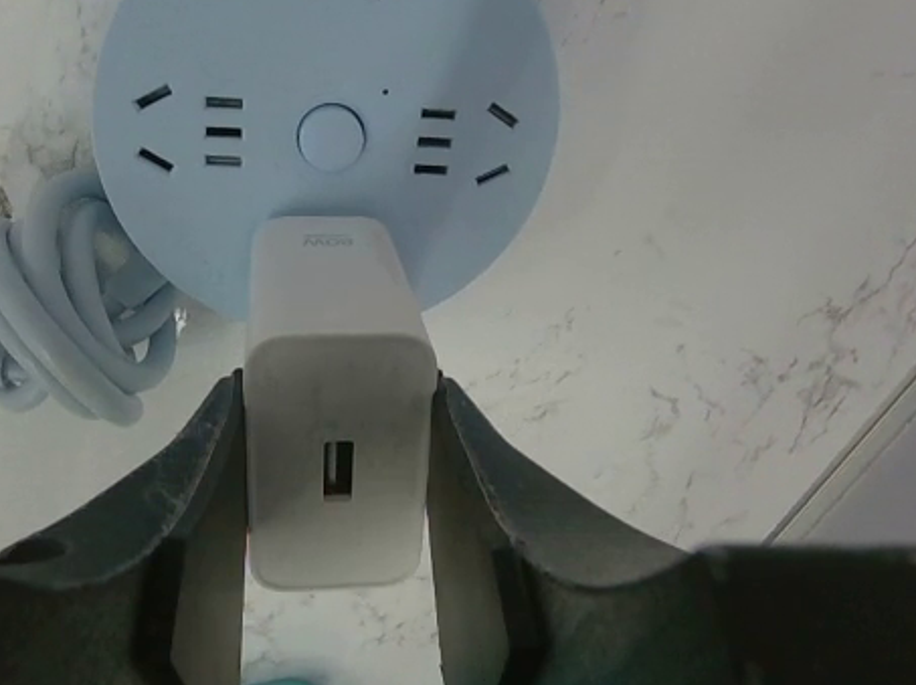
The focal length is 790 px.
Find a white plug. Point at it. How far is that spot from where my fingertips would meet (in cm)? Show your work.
Where the fingertips would meet: at (341, 401), depth ≈ 14.9 cm
White plug: at (336, 390), depth ≈ 13.1 cm
Forward = object depth - fingertip depth = 13.1 - 14.9 = -1.8 cm
Right of the fingertips ≈ -0.1 cm
Down from the fingertips ≈ -0.4 cm
Straight-line distance = √(forward² + right² + down²) = √((-1.8)² + (-0.1)² + (-0.4)²) = 1.8 cm
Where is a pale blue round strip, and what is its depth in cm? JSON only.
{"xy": [326, 67], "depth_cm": 16.3}
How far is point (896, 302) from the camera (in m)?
0.240
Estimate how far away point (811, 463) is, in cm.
27.2
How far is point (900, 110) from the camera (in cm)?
20.9
